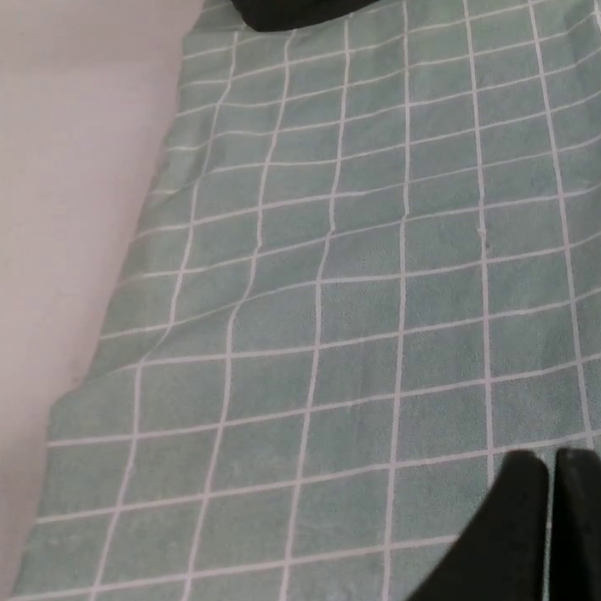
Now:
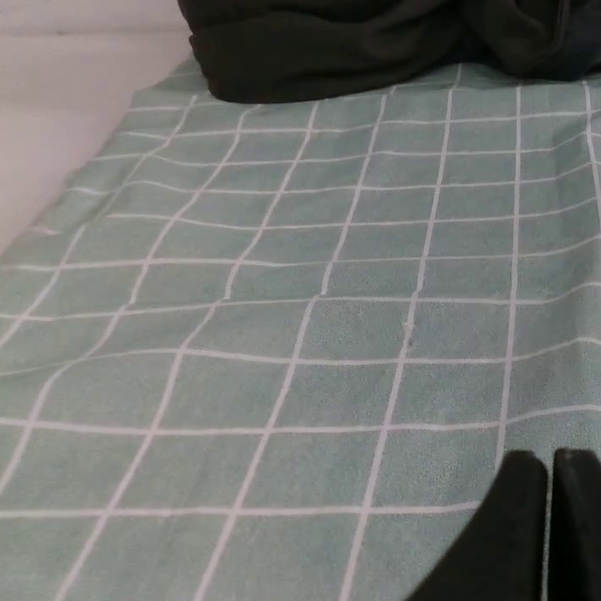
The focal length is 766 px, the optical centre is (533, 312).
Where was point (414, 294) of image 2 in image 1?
[480, 202]
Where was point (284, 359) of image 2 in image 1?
[396, 275]
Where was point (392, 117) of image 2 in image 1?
[416, 23]
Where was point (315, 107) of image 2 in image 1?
[346, 25]
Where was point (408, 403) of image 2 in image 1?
[497, 296]
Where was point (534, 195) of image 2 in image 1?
[558, 86]
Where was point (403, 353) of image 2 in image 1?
[484, 255]
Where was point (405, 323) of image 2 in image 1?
[479, 229]
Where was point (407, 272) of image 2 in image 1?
[469, 182]
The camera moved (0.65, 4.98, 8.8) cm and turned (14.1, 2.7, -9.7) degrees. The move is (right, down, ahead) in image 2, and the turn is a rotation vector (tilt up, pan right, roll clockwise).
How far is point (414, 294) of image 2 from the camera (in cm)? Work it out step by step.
Same point in image 1: (480, 202)
Lens distortion: small
Corrected for the turn = (480, 202) rotated by (-14.1, -2.7, 9.7) degrees = (447, 380)
Disparity in y = 380 - 294 = 86 px
Pixels from centre = 380 - 312 = 68 px
Depth = (focal length * move down - pixels from centre * move ahead) / disparity = (766 * 4.98 - 68 * 8.8) / 86 = (3814.68 - 598.4) / 86 = 3216.28 / 86 = 37.4 cm
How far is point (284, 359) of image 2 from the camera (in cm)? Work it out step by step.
Same point in image 1: (396, 275)
Lens distortion: small
Corrected for the turn = (396, 275) rotated by (-14.1, -2.7, 9.7) degrees = (348, 439)
Disparity in y = 439 - 359 = 80 px
Pixels from centre = 439 - 312 = 127 px
Depth = (focal length * move down - pixels from centre * move ahead) / disparity = (766 * 4.98 - 127 * 8.8) / 80 = (3814.68 - 1117.6) / 80 = 2697.08 / 80 = 33.7 cm
